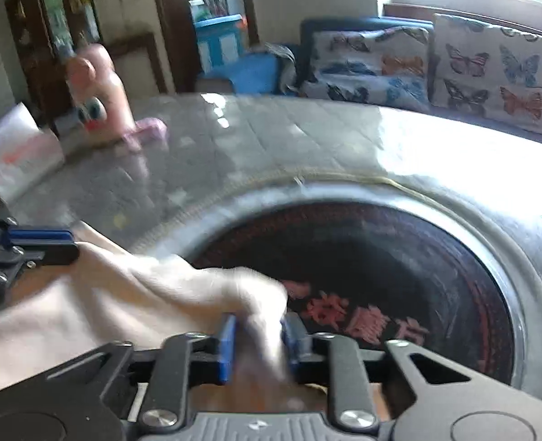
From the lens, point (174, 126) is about 18.7 in away.
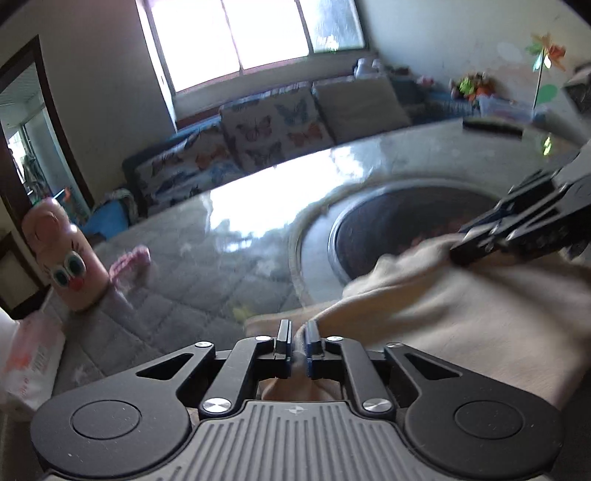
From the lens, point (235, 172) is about 59.3 in away.
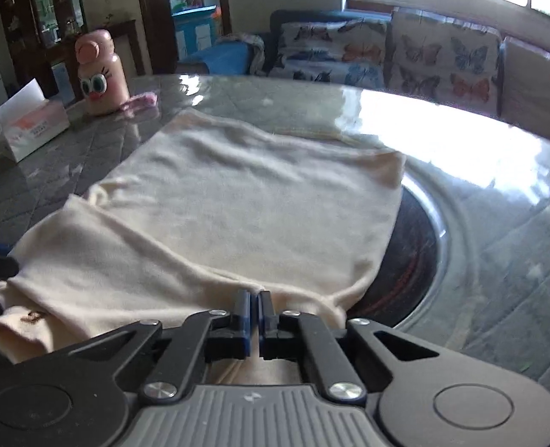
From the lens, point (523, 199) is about 10.5 in away.
